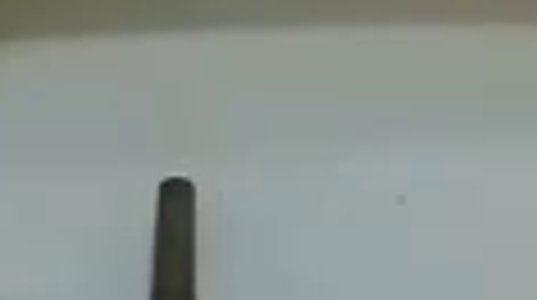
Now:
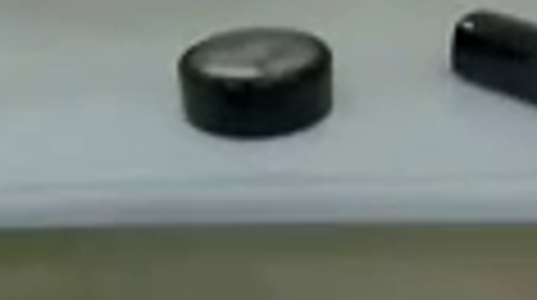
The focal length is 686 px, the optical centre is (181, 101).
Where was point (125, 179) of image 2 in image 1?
out of view
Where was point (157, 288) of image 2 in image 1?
out of view
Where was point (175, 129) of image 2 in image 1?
out of view
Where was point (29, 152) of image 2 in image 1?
out of view
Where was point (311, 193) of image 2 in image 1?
out of view
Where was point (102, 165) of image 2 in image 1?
out of view
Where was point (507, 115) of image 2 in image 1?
out of view
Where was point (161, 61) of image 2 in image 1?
out of view
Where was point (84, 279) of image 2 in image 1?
out of view
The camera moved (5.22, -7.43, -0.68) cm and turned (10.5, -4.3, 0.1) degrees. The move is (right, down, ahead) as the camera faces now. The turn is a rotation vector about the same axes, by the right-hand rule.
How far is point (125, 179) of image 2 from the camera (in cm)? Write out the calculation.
Match in image 1: out of view, so can't triangulate
Depth by eye ≈ 19.3 cm
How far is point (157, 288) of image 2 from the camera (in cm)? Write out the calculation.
Match in image 1: out of view, so can't triangulate
Depth by eye ≈ 28.4 cm
